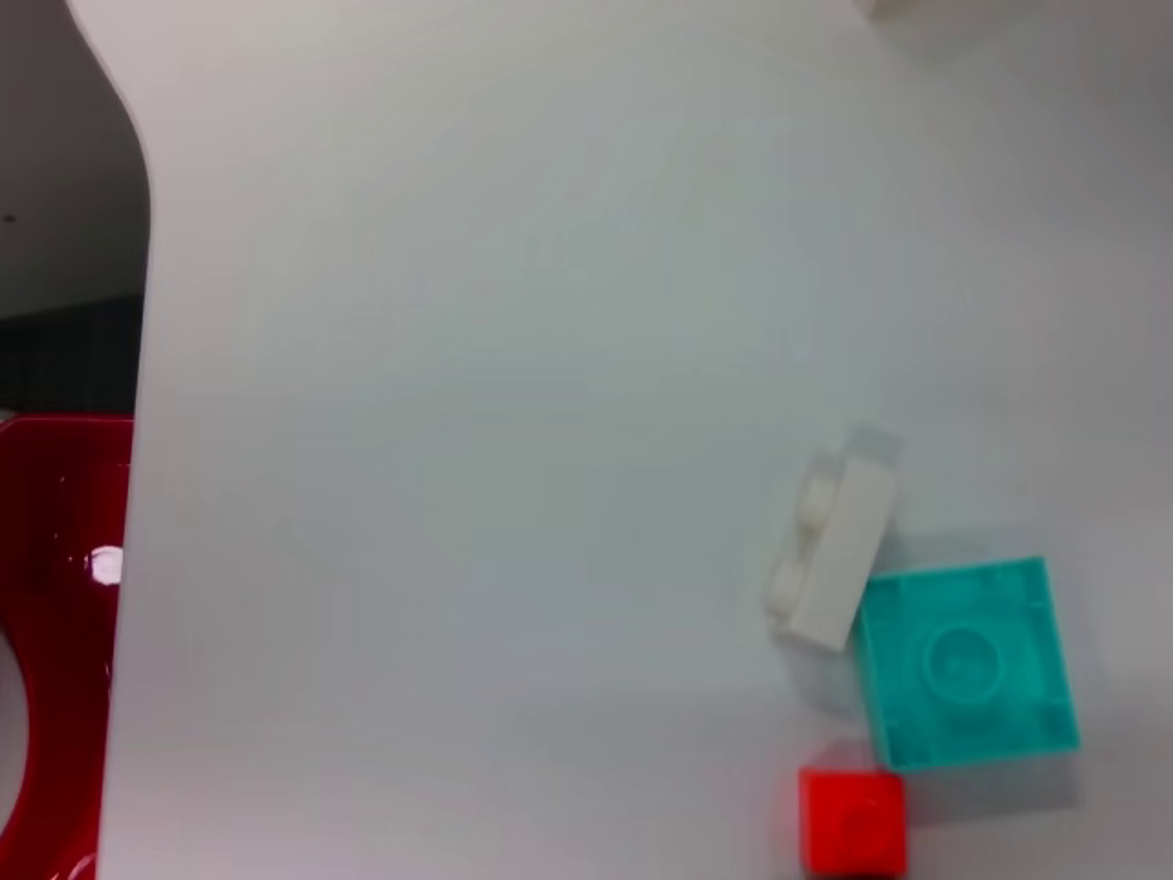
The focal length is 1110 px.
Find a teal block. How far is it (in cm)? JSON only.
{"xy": [963, 662], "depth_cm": 18.5}
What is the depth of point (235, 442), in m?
0.200
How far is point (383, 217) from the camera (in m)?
0.209
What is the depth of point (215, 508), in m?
0.198
